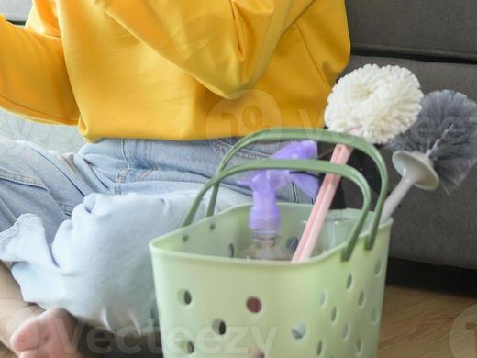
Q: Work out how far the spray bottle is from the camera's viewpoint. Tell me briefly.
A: Maybe 2.42 m.
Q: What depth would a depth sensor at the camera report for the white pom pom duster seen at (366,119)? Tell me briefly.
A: Somewhere near 2.36 m.
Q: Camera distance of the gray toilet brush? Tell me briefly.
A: Approximately 2.39 m.
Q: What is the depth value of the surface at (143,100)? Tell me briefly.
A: 2.70 m or so.
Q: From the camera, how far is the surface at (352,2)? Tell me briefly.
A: The depth is 2.89 m.
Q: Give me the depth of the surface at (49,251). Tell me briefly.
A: Its depth is about 2.57 m.
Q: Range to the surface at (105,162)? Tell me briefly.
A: I'd estimate 2.74 m.
